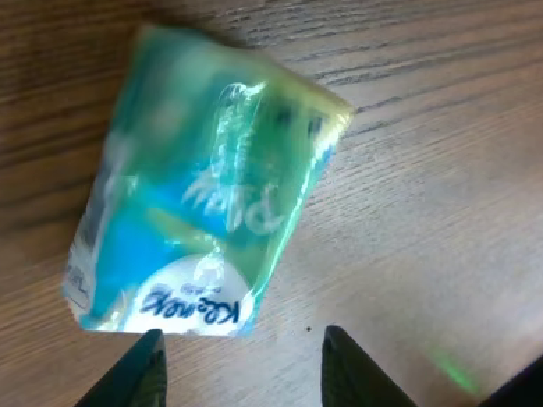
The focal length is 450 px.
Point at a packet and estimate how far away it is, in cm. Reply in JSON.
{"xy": [226, 128], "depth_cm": 8.9}
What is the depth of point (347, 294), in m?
0.208
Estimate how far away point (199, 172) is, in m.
0.091
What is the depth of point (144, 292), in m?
0.098
